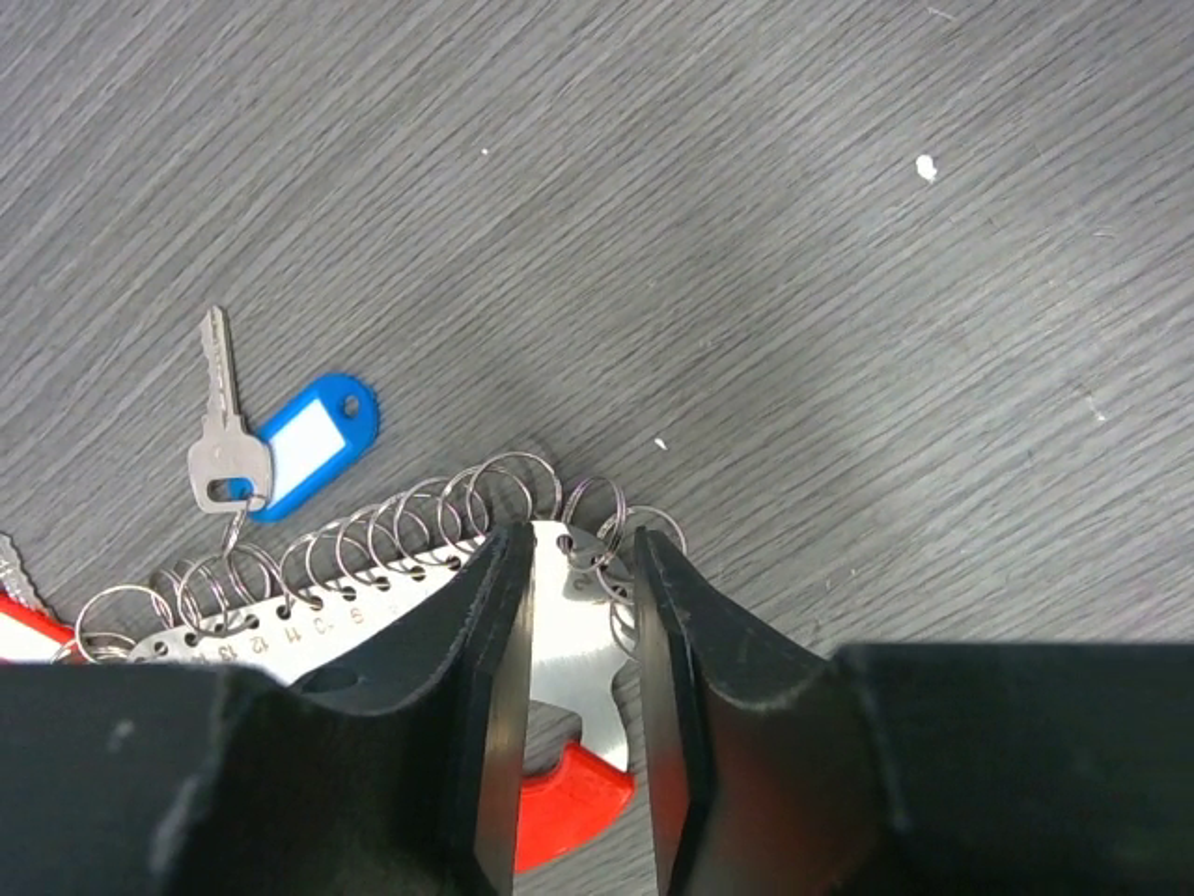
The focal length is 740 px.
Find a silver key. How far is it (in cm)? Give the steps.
Pixel: (226, 456)
Edges: (230, 340), (230, 510)
Size in the image = 510 - 340 = 170 px
Real size ≈ 4.4 cm
Distance = focal length · real size / size in the image = 740 · 4.4 / 170 = 19.2 cm
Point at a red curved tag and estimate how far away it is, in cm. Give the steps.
Pixel: (569, 803)
Edges: (536, 777), (588, 840)
Size in the image = √((588 - 536)² + (840 - 777)²) = 82 px
Real size ≈ 2.1 cm
Distance = focal length · real size / size in the image = 740 · 2.1 / 82 = 19.0 cm
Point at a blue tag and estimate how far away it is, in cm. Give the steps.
Pixel: (325, 428)
Edges: (278, 415), (331, 480)
Size in the image = √((331 - 278)² + (480 - 415)²) = 84 px
Real size ≈ 2.2 cm
Distance = focal length · real size / size in the image = 740 · 2.2 / 84 = 19.4 cm
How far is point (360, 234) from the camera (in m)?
0.18
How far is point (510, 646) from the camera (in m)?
0.10
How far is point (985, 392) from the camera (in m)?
0.15
